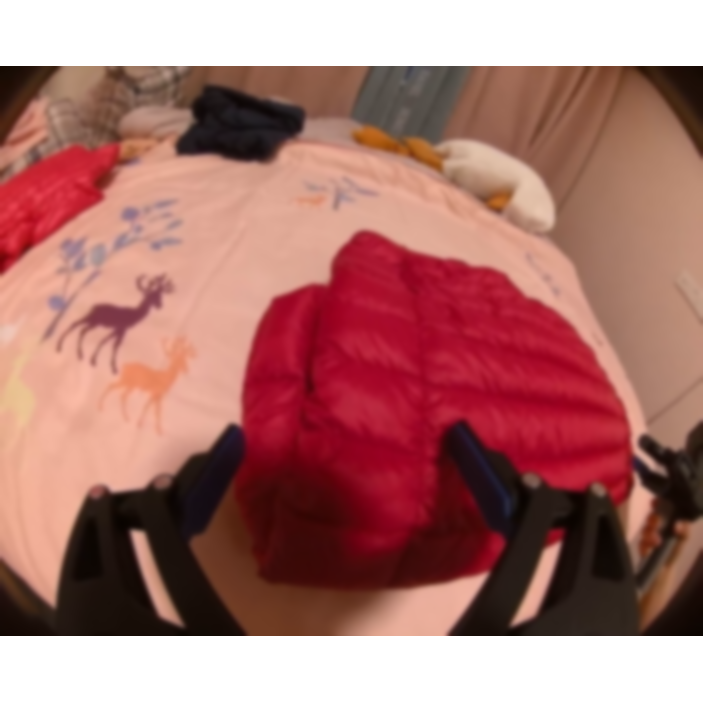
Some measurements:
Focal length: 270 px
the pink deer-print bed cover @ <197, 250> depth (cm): 24.1
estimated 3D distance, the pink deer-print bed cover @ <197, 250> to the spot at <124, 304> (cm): 10.2
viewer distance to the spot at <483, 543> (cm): 9.1
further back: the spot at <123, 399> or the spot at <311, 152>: spot at <311, 152>
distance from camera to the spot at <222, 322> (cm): 19.4
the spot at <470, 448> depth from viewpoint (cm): 8.9
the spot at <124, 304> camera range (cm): 17.0
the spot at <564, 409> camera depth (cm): 13.0
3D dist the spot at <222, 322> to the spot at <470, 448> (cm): 18.7
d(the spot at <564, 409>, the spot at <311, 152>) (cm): 69.0
